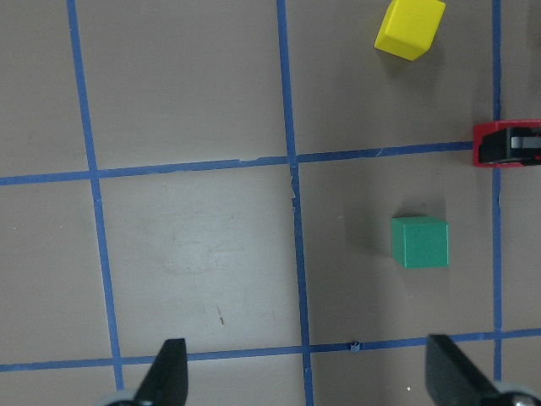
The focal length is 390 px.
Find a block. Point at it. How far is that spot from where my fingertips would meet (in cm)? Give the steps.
Where the fingertips would meet: at (303, 345), depth ≈ 16.0 cm
Block: at (407, 34), depth ≈ 39.9 cm
Ahead = object depth - fingertip depth = 39.9 - 16.0 = 23.9 cm
Right of the fingertips ≈ 12.4 cm
Down from the fingertips ≈ -23.1 cm
Total distance = √(ahead² + right² + down²) = √(23.9² + 12.4² + (-23.1)²) = 35.5 cm
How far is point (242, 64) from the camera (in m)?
0.45
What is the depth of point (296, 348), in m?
0.49
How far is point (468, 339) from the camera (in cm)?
48.7
